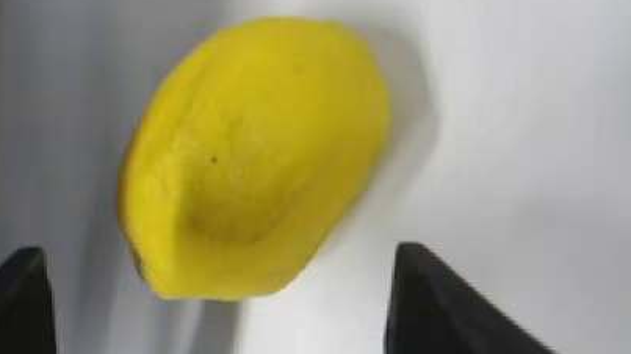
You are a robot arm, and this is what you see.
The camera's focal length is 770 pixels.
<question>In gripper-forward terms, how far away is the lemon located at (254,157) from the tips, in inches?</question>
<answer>1.0 in</answer>
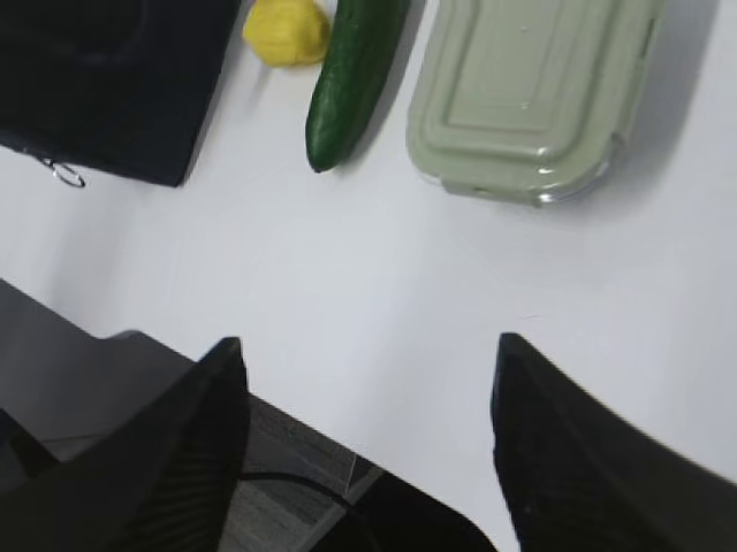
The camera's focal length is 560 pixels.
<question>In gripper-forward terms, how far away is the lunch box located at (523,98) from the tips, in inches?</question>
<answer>6.5 in</answer>
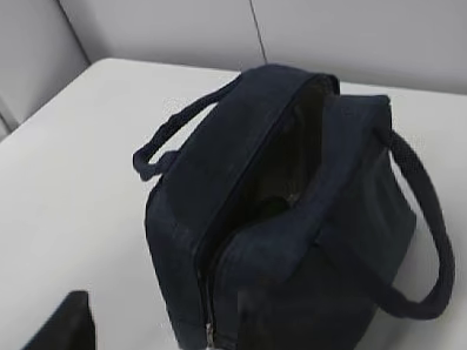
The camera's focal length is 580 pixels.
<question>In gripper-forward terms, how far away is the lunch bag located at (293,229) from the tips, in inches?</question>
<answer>8.4 in</answer>
